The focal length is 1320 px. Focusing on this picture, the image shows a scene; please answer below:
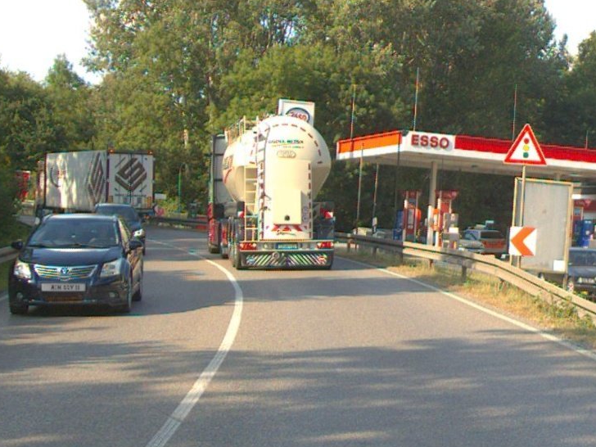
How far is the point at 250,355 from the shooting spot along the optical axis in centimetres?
1467

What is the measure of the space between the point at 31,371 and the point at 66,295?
765 centimetres

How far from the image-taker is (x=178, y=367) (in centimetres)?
1357

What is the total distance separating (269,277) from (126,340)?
14139 millimetres

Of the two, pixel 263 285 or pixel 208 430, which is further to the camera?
pixel 263 285

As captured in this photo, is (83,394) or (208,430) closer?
(208,430)

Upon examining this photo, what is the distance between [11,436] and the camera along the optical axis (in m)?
9.45

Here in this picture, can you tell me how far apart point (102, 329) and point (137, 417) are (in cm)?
808

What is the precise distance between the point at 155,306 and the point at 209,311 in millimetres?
1326

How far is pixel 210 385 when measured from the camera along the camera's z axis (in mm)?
12096

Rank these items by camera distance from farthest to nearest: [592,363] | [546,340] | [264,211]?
[264,211], [546,340], [592,363]

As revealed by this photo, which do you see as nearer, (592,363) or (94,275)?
(592,363)

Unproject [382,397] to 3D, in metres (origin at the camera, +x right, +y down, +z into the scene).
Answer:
(0.72, 1.40, 11.16)

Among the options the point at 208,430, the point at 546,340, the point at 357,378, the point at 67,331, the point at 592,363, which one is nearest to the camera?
the point at 208,430

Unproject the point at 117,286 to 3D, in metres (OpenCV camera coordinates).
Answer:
(-2.76, 0.94, 20.85)

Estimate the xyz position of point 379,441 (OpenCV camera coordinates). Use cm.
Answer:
(55, 141, 897)

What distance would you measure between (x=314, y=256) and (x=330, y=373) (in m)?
20.6

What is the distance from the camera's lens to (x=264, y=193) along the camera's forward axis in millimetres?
33353

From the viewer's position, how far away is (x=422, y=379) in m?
12.4

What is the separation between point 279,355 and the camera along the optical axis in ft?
47.8

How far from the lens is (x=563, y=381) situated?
475 inches

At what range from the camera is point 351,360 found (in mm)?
14119

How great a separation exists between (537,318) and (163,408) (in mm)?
9203
